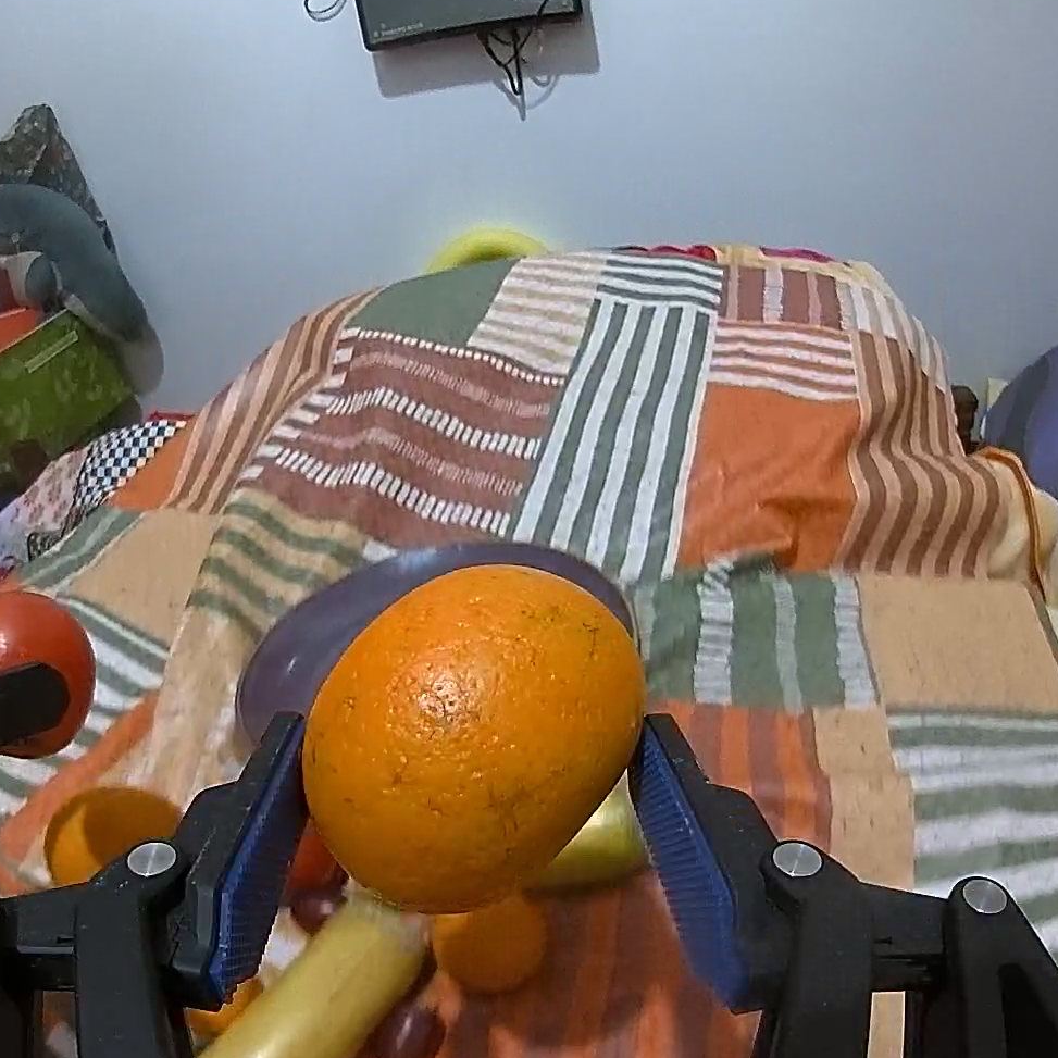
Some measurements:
[request] How broad is the orange at 472,725?
[reply] 2.3 inches
[request] What's the distance from my viewpoint to the plate at 302,647?
[reply] 13.7 inches
[request] Measure the straight-line distance from the plate at 302,647 to the orange at 472,725.
[reply] 10.7 inches
